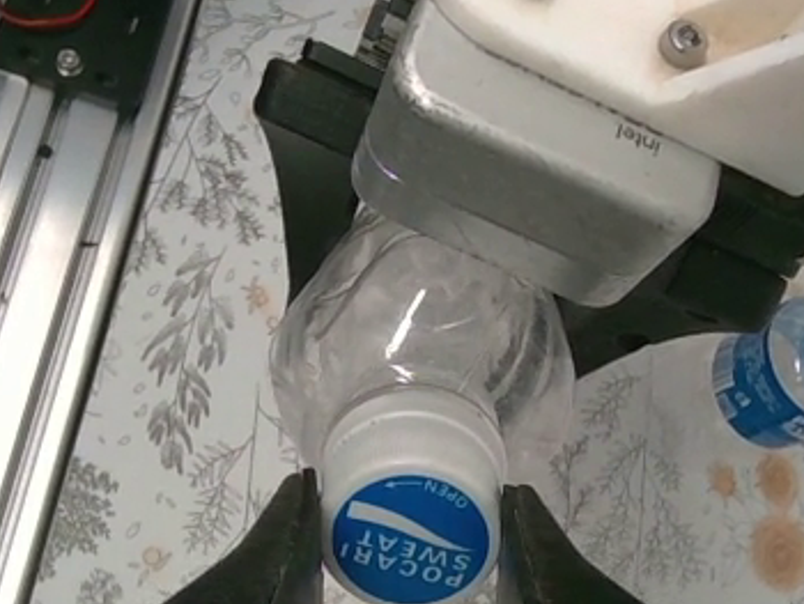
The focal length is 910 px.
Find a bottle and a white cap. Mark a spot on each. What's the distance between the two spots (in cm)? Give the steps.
Bottle: pixel (800, 380), depth ≈ 39.2 cm
White cap: pixel (412, 469), depth ≈ 13.6 cm
Gap across the image ≈ 16.5 cm
Depth gap = 39.2 - 13.6 = 25.6 cm
Distance = √(gap across the image² + depth gap²) = √(16.5² + 25.6²) = 30.5 cm
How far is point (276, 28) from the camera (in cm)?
47.7
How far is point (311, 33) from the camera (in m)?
0.484
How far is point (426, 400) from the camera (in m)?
0.149
